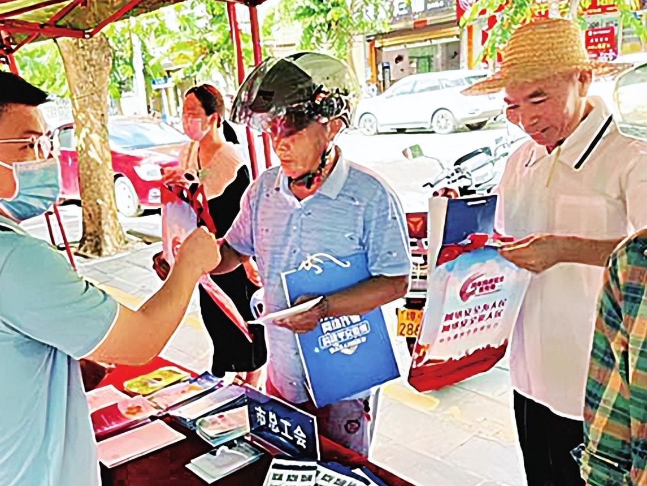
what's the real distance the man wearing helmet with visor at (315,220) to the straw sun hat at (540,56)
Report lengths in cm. about 68.8 centimeters
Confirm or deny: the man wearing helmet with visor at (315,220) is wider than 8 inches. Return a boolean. true
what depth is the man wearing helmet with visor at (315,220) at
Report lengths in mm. about 2785 millimeters
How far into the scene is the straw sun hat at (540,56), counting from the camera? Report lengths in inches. about 97.6 inches
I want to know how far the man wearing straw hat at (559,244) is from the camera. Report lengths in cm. about 250.5 centimeters
